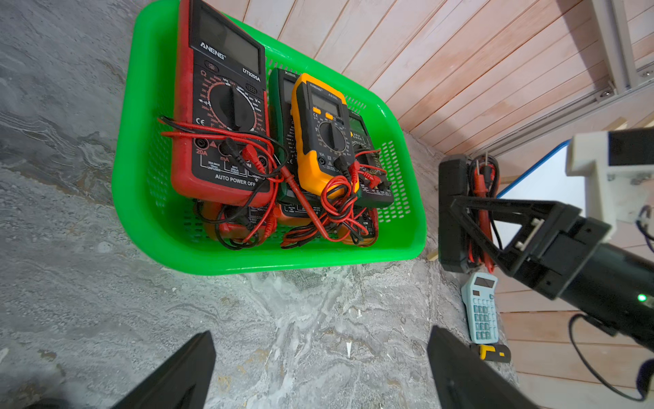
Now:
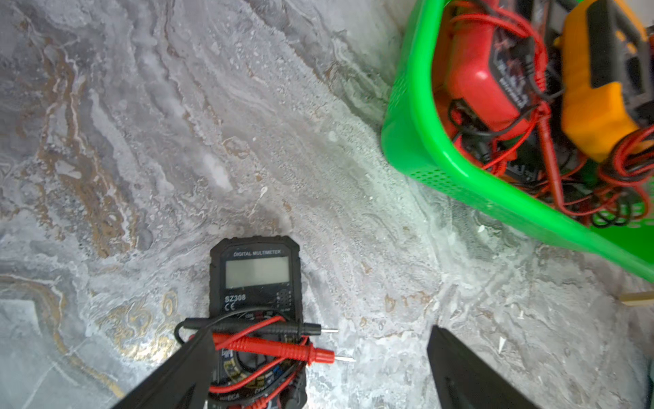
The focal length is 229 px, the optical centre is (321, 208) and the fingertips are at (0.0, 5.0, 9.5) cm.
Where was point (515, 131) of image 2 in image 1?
[262, 201]
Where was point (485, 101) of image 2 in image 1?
[214, 193]
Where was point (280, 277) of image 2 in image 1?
out of view
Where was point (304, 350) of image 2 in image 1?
out of view
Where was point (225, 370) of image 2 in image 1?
out of view
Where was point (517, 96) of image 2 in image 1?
[245, 179]
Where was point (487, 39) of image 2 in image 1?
[186, 150]
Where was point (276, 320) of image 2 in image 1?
out of view
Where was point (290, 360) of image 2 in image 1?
out of view
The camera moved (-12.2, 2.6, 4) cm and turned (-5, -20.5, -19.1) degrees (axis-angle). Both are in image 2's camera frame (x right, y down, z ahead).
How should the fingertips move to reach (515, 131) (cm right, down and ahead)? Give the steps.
Same point in image 1: (262, 201)
Lens distortion: small
Without the rotation = (262, 201) rotated by (5, 20.5, 19.1) degrees = (352, 176)
Parallax in x = 352 - 515 = -163 px
Pixels from centre = 352 - 321 = 31 px
Depth = (focal length * move right - pixels from centre * move ahead) / parallax = (229 * (-12.2) - 31 * 4) / (-163) = (-2793.8 - 124) / (-163) = -2917.8 / (-163) = 17.9 cm
Right of the camera ~ 15.2 cm
Down from the camera ~ -5.7 cm
Offset = (right, down, depth) - fingertips = (15.2, -5.7, 17.9) - (0.0, 5.0, 9.5) = (15.2, -10.7, 8.4) cm
If I closed now, would that point be between the fingertips? no
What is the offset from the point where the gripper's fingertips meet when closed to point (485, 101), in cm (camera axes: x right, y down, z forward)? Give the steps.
Same point in image 1: (214, 193)
Lens distortion: small
Without the rotation = (214, 193) rotated by (5, 20.5, 19.1) degrees = (314, 156)
Parallax in x = 314 - 485 = -171 px
Pixels from centre = 314 - 321 = -7 px
Depth = (focal length * move right - pixels from centre * move ahead) / parallax = (229 * (-12.2) - (-7) * 4) / (-171) = (-2793.8 - (-28)) / (-171) = -2765.8 / (-171) = 16.2 cm
Right of the camera ~ 11.6 cm
Down from the camera ~ -7.1 cm
Offset = (right, down, depth) - fingertips = (11.6, -7.1, 16.2) - (0.0, 5.0, 9.5) = (11.6, -12.1, 6.7) cm
If I closed now, would that point be between the fingertips? no
